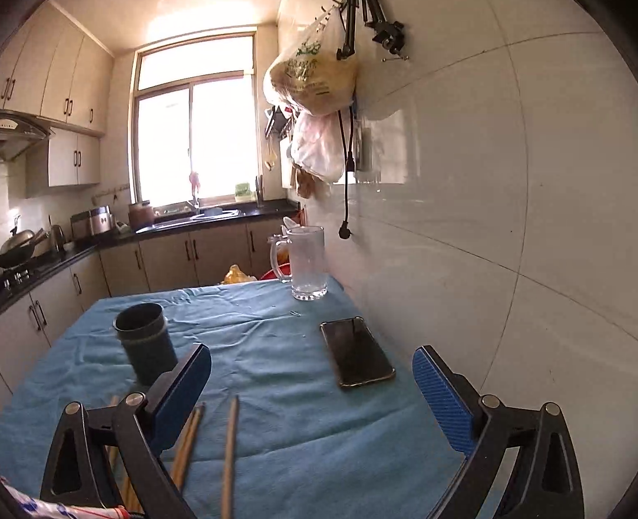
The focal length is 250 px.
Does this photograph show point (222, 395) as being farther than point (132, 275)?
No

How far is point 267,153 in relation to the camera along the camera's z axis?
187.9cm

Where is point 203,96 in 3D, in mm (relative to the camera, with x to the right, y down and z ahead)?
(-994, -1453, 1731)

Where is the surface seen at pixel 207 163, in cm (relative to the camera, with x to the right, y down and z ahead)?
(-93.9, -82.9, 191.2)

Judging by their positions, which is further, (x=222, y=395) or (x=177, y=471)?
(x=222, y=395)

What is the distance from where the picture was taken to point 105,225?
1.312 metres

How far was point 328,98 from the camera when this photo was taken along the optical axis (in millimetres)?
564

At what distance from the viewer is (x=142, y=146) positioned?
169.8cm

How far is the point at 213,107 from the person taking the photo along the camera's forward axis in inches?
70.22

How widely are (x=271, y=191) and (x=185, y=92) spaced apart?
128.0 cm

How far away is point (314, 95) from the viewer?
0.561 meters

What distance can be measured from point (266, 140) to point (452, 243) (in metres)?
1.890

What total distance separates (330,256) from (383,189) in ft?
1.661

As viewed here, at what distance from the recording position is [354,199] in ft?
2.407

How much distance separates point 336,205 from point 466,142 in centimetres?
61.6

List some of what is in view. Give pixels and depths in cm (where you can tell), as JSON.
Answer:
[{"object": "holder", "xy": [146, 341], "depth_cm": 26.3}, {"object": "white wall", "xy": [501, 236], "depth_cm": 27.3}, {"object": "black phone", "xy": [357, 351], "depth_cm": 36.1}, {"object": "chopsticks", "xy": [231, 447], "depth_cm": 20.3}, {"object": "glass mug", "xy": [305, 263]}]

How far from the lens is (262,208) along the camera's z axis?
68.58 inches

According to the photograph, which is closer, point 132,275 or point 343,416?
point 343,416
